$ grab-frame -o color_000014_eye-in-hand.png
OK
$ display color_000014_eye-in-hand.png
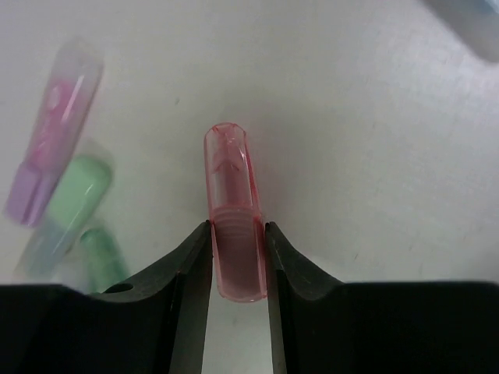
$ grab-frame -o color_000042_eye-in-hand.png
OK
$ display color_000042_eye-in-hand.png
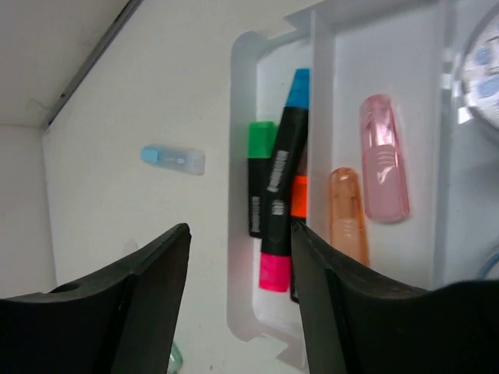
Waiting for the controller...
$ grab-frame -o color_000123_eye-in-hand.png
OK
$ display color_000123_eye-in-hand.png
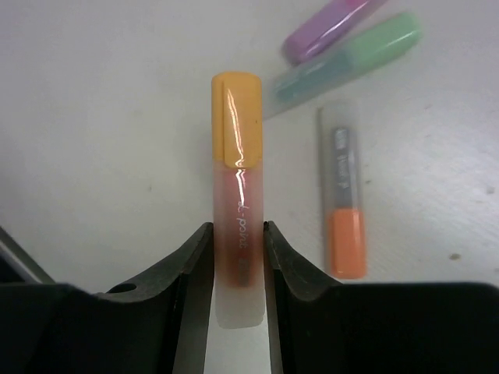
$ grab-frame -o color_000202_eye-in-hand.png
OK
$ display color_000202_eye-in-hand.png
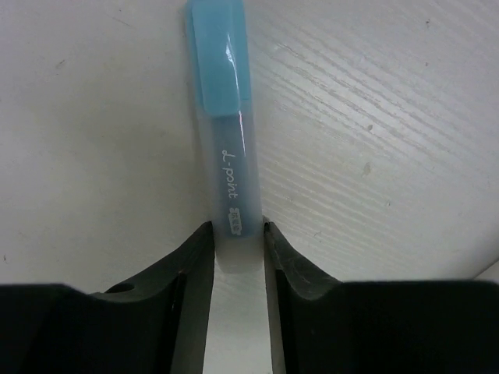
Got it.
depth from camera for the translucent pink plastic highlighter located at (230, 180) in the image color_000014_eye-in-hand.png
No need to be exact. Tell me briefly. Roughly 145 millimeters from the viewpoint.
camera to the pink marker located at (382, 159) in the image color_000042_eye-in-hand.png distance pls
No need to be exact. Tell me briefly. Approximately 205 millimeters.
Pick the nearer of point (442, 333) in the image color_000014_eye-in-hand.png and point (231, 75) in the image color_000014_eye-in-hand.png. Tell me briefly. Should be point (442, 333) in the image color_000014_eye-in-hand.png.
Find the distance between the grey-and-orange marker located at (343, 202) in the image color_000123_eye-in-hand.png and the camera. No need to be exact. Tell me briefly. That's 200 millimeters.
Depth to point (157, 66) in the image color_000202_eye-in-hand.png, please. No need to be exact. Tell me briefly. Point (157, 66) in the image color_000202_eye-in-hand.png sits about 132 millimeters away.
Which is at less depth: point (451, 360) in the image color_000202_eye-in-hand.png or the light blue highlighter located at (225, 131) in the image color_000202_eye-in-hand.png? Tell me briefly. Looks like point (451, 360) in the image color_000202_eye-in-hand.png.
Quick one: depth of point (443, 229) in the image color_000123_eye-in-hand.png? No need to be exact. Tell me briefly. I'd estimate 192 millimeters.
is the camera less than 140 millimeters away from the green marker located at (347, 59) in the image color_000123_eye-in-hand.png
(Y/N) N
